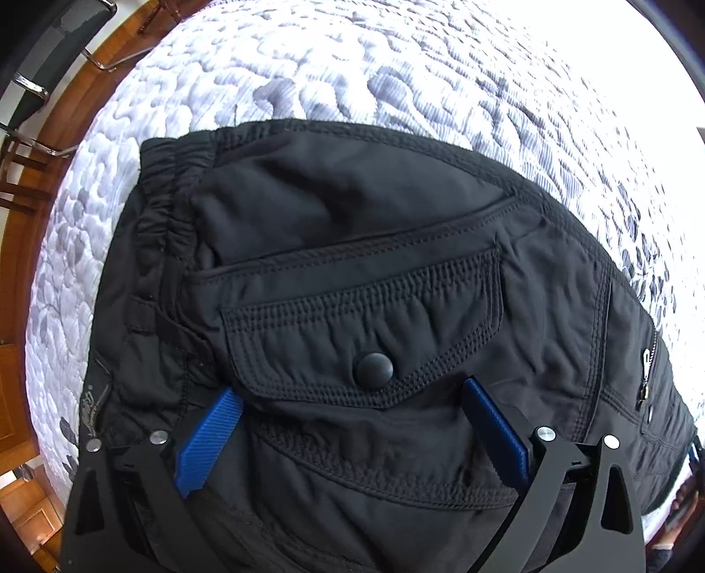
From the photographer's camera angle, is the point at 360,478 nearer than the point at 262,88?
Yes

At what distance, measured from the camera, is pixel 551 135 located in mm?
128

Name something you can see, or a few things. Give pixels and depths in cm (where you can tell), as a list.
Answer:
- quilted grey-and-white bedspread (353, 75): 13.7 cm
- chair (40, 66)
- round snap button (375, 370): 11.1 cm

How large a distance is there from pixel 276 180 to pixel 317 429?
0.389 ft

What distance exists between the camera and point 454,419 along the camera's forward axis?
0.385ft

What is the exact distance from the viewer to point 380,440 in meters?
0.11

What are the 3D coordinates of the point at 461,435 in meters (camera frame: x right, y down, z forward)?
(0.055, 0.067, 0.114)

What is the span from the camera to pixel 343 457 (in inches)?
4.44

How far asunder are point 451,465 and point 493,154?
0.589 ft

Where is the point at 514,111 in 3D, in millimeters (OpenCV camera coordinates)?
(116, -135, 129)

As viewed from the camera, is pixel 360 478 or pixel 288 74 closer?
pixel 360 478

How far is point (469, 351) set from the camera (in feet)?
0.38

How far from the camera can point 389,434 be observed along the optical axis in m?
0.11

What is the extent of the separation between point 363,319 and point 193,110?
19.9cm

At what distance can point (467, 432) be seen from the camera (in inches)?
4.52

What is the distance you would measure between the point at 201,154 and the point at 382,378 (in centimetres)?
15.6

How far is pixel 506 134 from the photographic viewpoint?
13.2 cm
